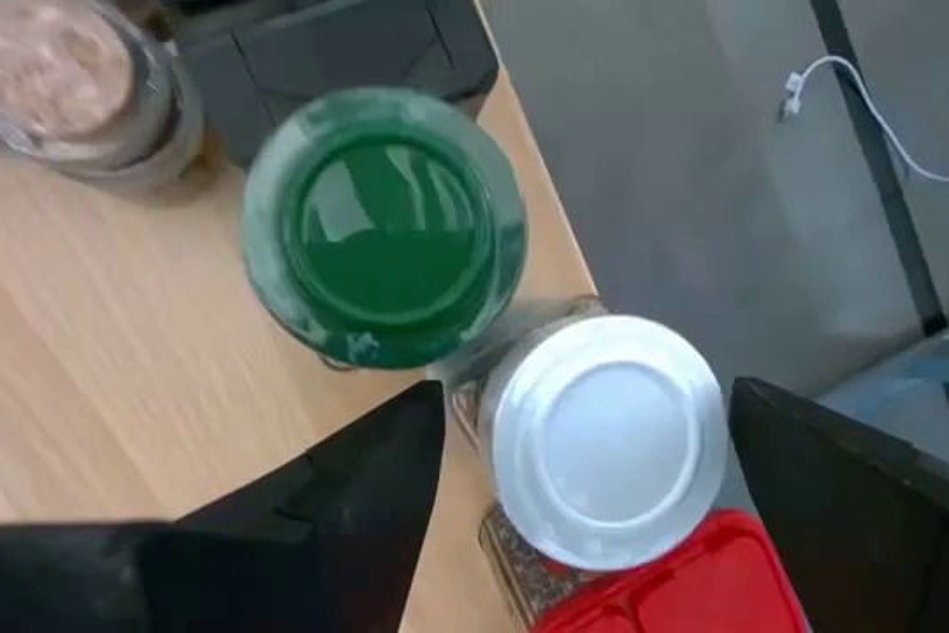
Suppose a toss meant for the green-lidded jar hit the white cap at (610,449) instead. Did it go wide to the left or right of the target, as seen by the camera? Right.
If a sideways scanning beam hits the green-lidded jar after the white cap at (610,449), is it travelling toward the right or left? Left.
